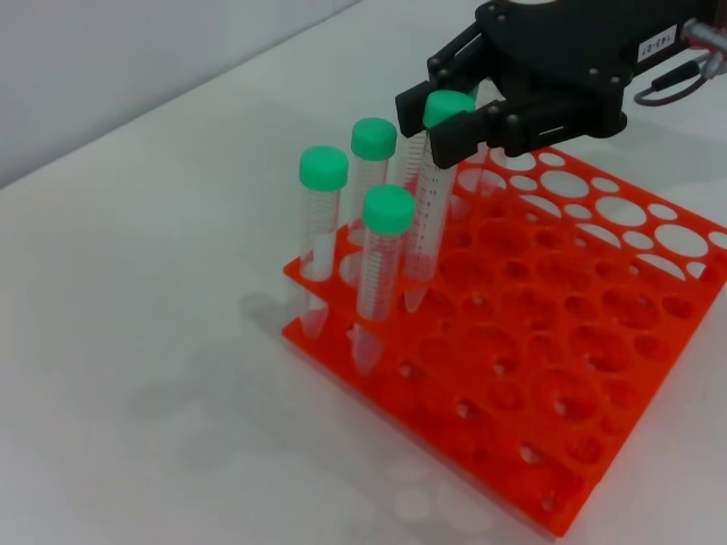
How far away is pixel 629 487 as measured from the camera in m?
0.324

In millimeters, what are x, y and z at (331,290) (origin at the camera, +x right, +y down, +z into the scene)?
(-12, 7, 323)

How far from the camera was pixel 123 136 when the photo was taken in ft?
1.585

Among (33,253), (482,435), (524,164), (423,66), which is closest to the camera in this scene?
(482,435)

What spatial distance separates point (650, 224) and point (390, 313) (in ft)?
0.571

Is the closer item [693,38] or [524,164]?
[693,38]

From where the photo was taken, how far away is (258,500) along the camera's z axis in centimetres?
30.0

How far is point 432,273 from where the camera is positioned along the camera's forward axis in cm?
34.6

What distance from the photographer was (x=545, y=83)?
275mm

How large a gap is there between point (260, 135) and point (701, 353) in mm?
319

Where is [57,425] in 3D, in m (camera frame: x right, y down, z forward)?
(-0.135, 0.068, 0.316)

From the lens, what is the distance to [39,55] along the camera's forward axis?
426mm

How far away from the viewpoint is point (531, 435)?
0.289 metres

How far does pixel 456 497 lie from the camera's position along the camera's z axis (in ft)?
1.018

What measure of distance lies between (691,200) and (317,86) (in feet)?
0.965

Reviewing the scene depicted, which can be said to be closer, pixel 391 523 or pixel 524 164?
pixel 391 523

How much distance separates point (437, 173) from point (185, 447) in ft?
0.548
